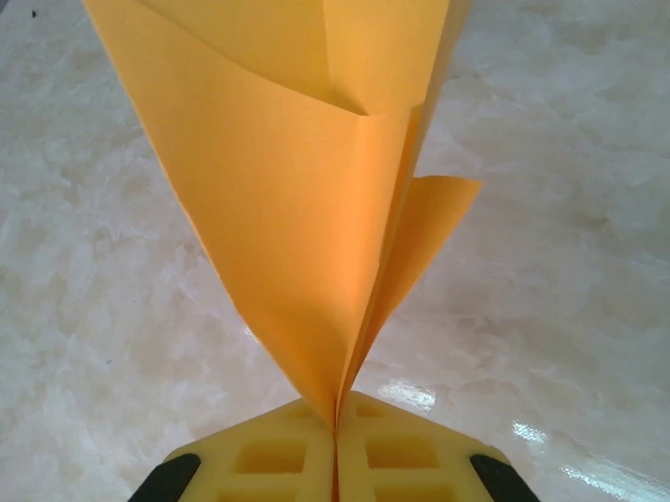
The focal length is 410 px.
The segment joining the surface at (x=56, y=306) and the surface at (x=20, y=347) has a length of 4.2 cm.
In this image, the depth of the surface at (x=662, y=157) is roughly 23.0 cm.
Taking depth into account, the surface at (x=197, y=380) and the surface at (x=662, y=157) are 31.0 cm apart.
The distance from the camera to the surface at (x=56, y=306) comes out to 32.6 cm.
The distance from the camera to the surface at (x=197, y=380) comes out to 27.0 cm.
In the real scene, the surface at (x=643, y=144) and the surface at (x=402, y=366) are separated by 18.9 cm, point to point.
